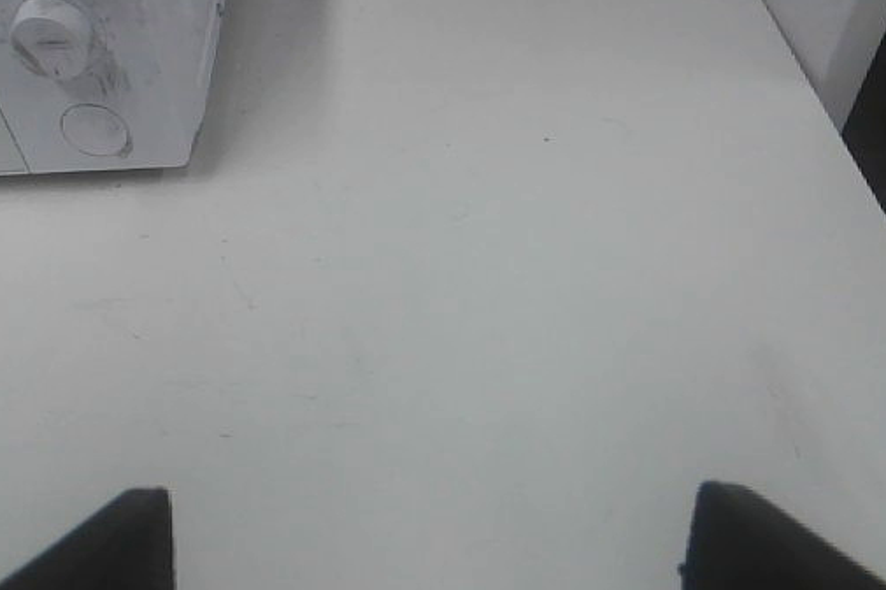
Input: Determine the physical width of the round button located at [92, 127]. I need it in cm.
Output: around 3.5 cm
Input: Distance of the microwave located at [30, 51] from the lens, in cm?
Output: around 43.4 cm
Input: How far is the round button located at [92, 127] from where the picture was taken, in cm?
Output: around 48.9 cm
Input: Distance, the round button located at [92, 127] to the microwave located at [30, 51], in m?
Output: around 0.061 m
